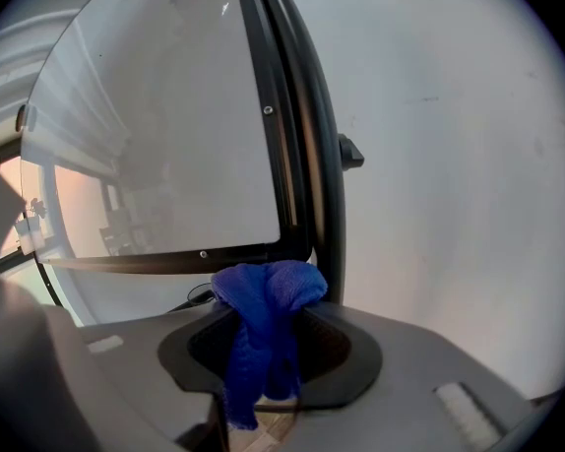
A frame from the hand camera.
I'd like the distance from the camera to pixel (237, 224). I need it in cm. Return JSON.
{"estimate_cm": 9.5}

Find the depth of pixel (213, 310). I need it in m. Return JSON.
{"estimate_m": 0.074}

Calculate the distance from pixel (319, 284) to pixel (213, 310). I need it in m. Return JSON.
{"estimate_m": 0.067}

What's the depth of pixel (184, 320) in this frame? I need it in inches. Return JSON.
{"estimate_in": 2.3}

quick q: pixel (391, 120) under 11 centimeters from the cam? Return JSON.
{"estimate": false}

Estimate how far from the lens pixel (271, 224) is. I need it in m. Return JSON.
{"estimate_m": 0.095}

